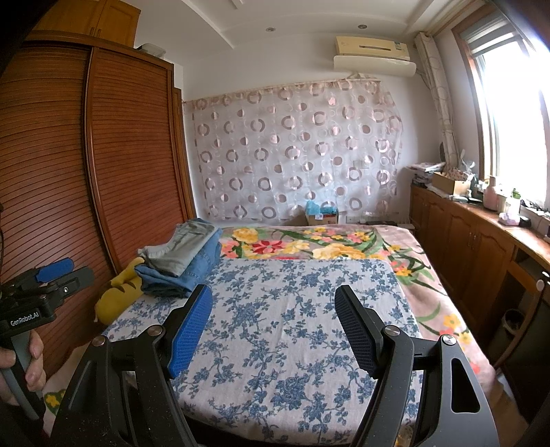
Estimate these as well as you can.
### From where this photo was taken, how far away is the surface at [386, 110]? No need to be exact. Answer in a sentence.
From the viewpoint of this photo, the surface at [386, 110] is 1.53 m away.

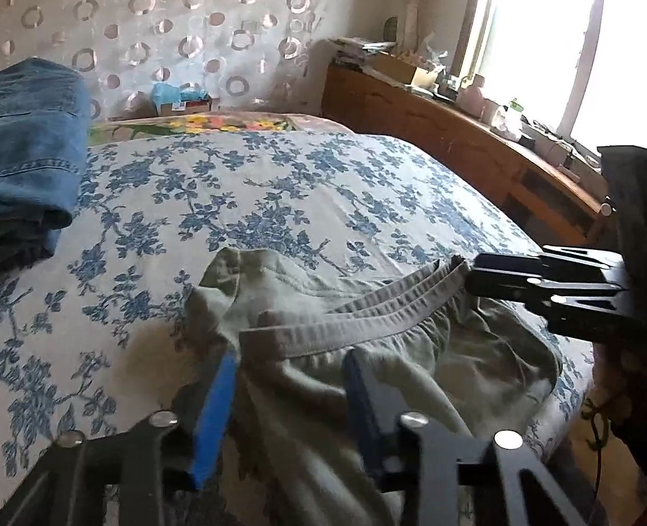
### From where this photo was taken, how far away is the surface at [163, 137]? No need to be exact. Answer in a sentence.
From the viewpoint of this photo, the surface at [163, 137] is 0.35 m away.

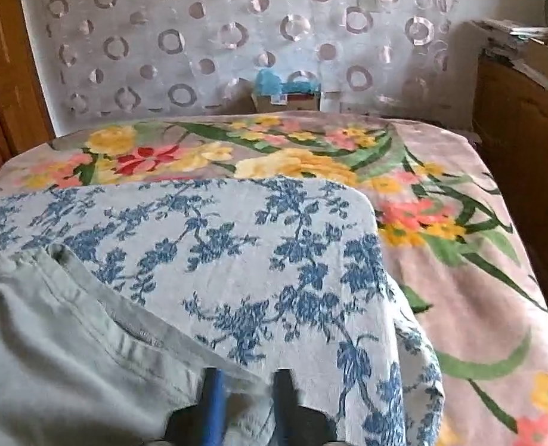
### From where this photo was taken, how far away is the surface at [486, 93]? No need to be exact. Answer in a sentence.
From the viewpoint of this photo, the surface at [486, 93] is 1.61 m away.

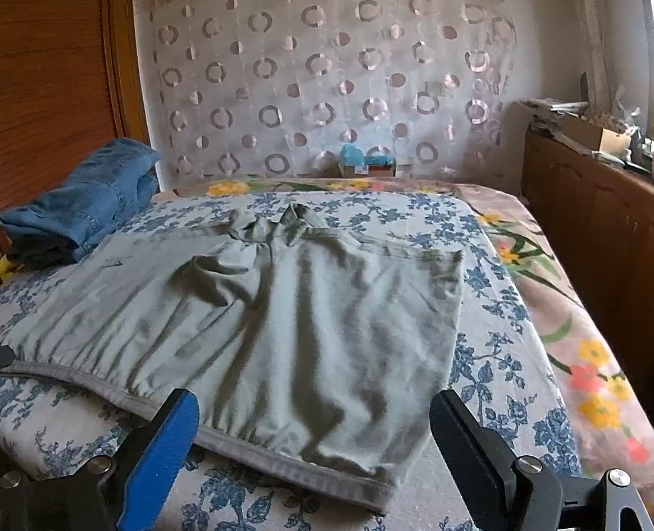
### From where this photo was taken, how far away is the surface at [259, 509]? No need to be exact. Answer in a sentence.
From the viewpoint of this photo, the surface at [259, 509] is 0.13 m away.

